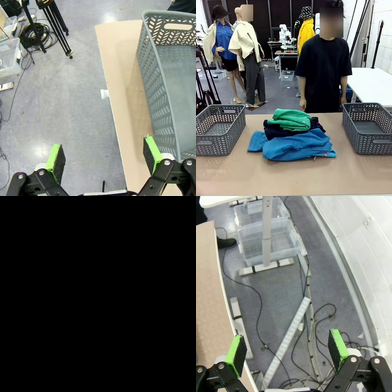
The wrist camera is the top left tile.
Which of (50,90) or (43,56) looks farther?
(43,56)

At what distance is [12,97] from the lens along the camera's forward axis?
130.2cm

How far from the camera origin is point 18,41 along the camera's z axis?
1.30 m

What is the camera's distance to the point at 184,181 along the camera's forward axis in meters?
0.08

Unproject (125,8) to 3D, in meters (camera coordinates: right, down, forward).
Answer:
(0.314, -1.068, 1.510)

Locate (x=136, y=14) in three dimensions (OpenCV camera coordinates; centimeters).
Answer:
(42.9, -96.9, 147.9)

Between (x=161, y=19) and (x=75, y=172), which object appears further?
(x=75, y=172)

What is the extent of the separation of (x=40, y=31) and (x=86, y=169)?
1498mm

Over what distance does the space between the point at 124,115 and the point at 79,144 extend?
91.7 cm

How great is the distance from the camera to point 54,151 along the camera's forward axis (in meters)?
0.12

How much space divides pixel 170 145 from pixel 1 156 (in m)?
1.51

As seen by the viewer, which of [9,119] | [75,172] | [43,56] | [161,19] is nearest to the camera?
[161,19]

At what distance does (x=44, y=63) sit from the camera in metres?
1.37

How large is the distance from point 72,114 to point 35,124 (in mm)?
351

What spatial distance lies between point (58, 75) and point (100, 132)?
633 mm

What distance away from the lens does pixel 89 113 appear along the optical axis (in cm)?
121.2

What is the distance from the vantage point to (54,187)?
7.7cm

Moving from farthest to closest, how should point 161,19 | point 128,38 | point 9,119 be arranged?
point 9,119 → point 128,38 → point 161,19

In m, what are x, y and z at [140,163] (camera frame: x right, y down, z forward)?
(0.092, 0.147, 0.296)

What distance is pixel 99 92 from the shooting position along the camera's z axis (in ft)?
4.11

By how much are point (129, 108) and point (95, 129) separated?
0.88 m

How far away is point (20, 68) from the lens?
1.37 metres

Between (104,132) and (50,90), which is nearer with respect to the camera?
(104,132)
